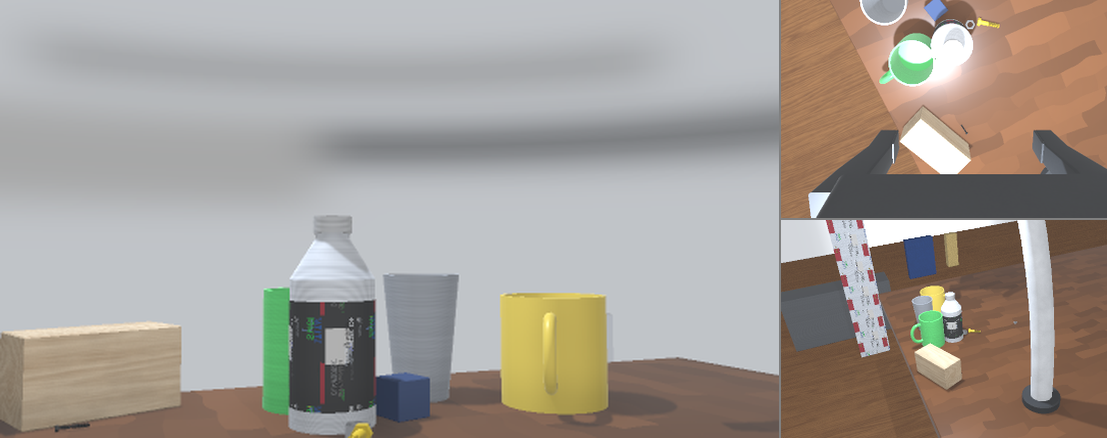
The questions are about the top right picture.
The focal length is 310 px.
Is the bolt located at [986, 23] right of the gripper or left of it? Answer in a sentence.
I'm going with right.
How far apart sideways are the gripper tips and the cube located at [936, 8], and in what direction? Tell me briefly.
26 mm left, roughly.
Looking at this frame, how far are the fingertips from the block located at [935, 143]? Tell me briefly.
Approximately 431 mm.
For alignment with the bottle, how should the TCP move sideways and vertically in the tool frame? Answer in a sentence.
Move the gripper 1 mm left and 2 mm up.
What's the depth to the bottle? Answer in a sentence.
The bottle sits about 435 mm away.
